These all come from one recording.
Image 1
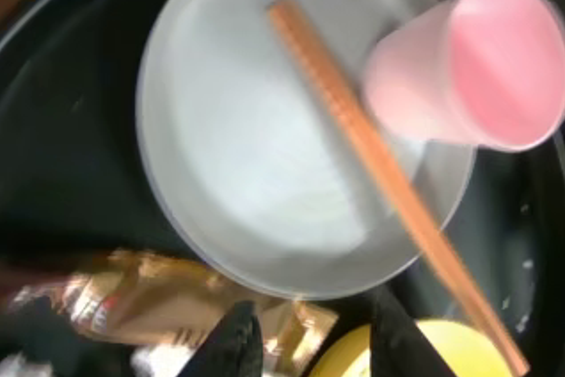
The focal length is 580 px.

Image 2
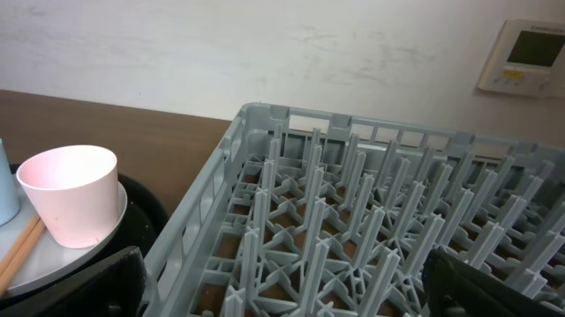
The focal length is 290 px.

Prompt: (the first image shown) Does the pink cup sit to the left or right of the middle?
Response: right

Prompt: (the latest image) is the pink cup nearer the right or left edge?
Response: left

